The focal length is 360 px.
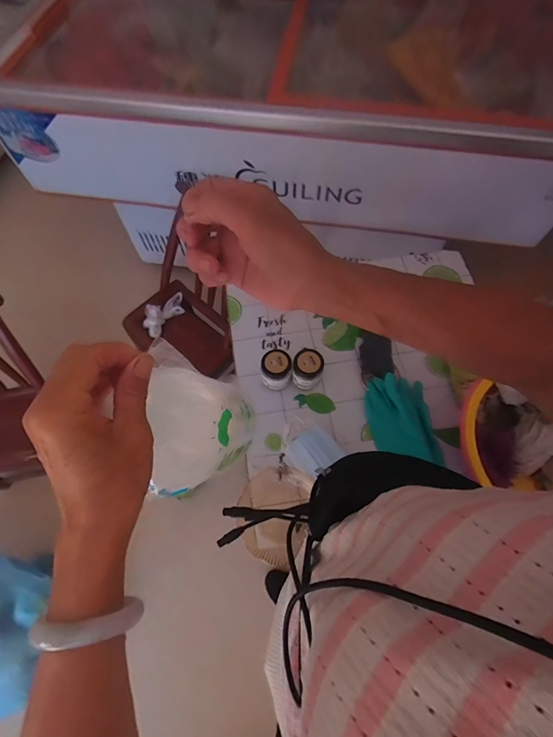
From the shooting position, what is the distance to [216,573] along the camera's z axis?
129.3 cm

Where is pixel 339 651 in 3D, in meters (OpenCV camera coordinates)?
(0.038, 0.170, 0.216)

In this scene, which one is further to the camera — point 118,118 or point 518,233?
point 518,233

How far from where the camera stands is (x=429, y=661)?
0.18 meters

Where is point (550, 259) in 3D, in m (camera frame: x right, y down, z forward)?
(0.928, -0.368, 1.217)

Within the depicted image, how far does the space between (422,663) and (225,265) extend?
286mm

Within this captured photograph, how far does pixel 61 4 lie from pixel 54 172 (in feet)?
2.06

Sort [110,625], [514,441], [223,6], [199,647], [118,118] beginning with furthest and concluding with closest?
[223,6]
[199,647]
[118,118]
[514,441]
[110,625]

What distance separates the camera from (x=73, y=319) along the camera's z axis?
2325mm

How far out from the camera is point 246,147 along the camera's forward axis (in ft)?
3.46

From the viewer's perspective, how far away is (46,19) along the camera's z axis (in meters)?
1.23

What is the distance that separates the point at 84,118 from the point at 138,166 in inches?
7.08

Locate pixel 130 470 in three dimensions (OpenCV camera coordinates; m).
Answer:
(-0.087, 0.061, 0.214)

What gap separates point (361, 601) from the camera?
0.24 meters

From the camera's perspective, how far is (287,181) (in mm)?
1134

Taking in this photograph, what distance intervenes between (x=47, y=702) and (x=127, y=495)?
0.11 metres

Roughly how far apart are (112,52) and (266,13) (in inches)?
23.35

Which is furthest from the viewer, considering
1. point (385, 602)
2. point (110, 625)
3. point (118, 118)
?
point (118, 118)

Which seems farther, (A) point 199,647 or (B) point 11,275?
(B) point 11,275

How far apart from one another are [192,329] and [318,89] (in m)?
0.95

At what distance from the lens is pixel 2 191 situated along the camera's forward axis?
6.208 feet

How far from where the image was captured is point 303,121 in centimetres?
92.7

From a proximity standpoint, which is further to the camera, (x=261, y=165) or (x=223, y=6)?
(x=223, y=6)
